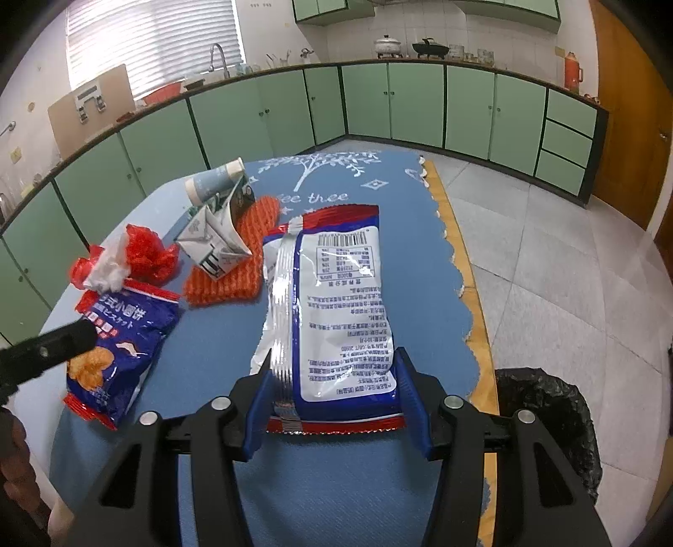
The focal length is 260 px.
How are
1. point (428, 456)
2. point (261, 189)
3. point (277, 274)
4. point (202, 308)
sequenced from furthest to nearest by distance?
1. point (261, 189)
2. point (202, 308)
3. point (277, 274)
4. point (428, 456)

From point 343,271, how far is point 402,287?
0.237 feet

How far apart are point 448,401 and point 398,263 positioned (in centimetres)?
13.3

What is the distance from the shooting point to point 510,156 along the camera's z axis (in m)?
1.343

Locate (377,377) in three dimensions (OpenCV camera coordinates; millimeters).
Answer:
(17, 38, 103)

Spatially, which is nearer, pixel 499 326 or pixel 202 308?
pixel 202 308

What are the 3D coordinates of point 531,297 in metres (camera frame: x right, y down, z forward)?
(0.710, 0.039, 0.744)

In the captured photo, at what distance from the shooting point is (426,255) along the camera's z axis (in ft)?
0.648

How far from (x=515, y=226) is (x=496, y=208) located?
0.178 m

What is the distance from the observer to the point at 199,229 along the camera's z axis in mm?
156

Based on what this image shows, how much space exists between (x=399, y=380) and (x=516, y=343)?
2.514ft

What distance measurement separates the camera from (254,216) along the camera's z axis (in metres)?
0.233

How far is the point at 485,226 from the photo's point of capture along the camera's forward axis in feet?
3.436

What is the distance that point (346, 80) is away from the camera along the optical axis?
1.716m

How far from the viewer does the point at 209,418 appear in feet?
0.215

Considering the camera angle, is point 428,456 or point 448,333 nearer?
point 428,456

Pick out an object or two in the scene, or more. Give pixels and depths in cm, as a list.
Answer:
- silver-backed snack bag [332,311]: 11.2 cm

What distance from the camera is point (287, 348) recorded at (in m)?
0.104
